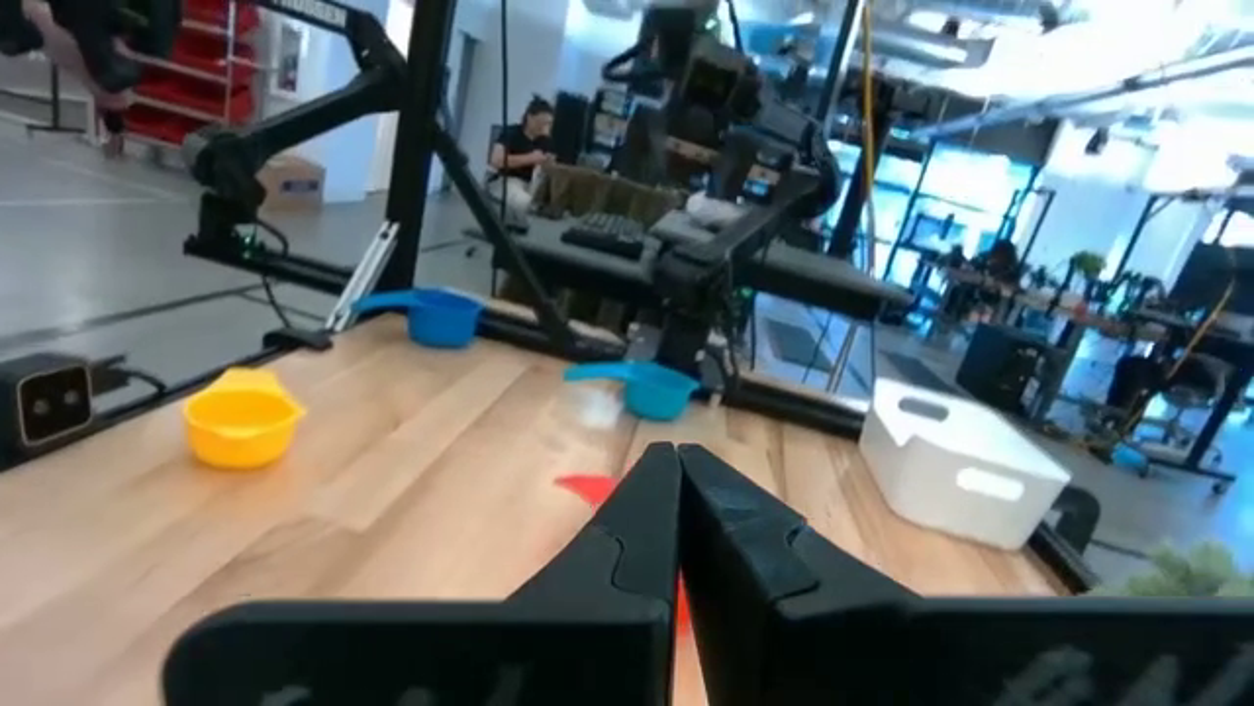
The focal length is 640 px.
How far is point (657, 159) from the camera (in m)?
0.53
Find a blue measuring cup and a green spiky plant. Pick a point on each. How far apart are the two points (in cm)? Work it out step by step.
Blue measuring cup: at (659, 389), depth ≈ 64.7 cm
Green spiky plant: at (1200, 575), depth ≈ 31.2 cm
Offset in the image plane ≈ 26.1 cm
Depth offset = 64.7 - 31.2 = 33.5 cm
Distance = √(offset in the image plane² + depth offset²) = √(26.1² + 33.5²) = 42.5 cm
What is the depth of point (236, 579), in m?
0.32
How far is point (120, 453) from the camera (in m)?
0.40
